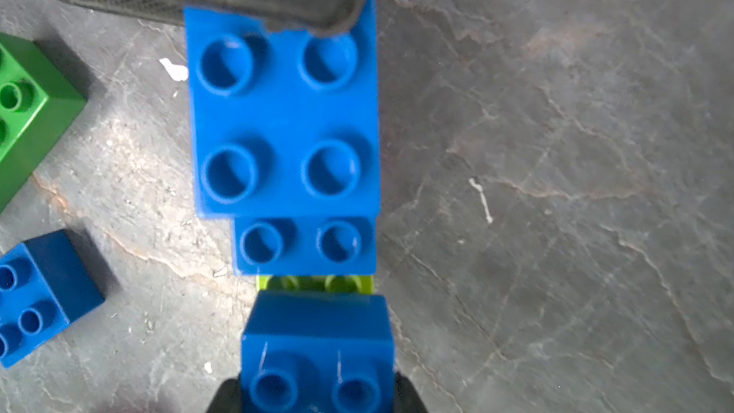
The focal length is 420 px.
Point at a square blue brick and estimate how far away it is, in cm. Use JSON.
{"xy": [328, 245], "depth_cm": 7.9}
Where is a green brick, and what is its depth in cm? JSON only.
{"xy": [8, 103], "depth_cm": 13.9}
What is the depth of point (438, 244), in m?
0.143
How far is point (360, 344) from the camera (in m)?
0.083
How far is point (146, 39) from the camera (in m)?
0.153
